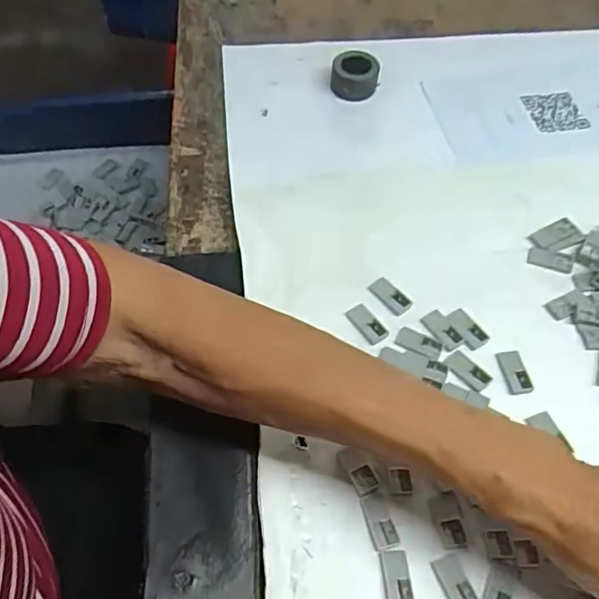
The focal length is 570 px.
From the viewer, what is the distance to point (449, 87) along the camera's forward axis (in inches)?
19.70

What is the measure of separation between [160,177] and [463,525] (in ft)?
1.71

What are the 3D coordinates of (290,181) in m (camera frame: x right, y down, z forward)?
(-0.007, -0.088, 0.436)

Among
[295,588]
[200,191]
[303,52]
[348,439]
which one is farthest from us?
[303,52]

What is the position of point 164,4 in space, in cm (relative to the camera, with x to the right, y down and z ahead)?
(-17.4, -37.6, 75.3)

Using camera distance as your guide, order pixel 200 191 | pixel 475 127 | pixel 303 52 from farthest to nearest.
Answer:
pixel 303 52 > pixel 475 127 > pixel 200 191

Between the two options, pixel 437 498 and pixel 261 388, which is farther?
pixel 437 498

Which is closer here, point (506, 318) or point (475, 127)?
point (506, 318)

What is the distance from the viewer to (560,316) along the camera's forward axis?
0.38 metres

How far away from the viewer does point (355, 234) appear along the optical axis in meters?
0.41

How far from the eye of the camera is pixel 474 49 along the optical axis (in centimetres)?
54.0

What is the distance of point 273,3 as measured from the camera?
572 mm

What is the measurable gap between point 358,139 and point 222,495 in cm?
30.1

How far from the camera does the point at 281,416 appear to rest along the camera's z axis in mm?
256

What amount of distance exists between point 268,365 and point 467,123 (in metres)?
0.32

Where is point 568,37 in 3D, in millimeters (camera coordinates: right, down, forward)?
(241, -234, 544)

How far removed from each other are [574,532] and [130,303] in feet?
0.68

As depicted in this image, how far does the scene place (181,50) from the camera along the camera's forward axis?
53.0 centimetres

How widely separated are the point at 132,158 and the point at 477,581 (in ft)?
1.94

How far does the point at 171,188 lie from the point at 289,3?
0.869ft

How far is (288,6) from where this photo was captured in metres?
0.57

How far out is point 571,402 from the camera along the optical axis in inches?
13.45
